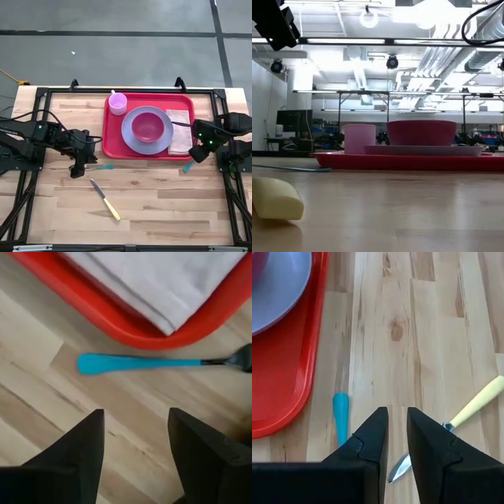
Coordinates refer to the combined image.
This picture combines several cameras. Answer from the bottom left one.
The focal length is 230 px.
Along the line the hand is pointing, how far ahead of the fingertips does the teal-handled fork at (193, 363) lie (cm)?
Looks like 9.5 centimeters.
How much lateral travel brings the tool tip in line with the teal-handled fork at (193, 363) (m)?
Looks like 0.058 meters to the right.
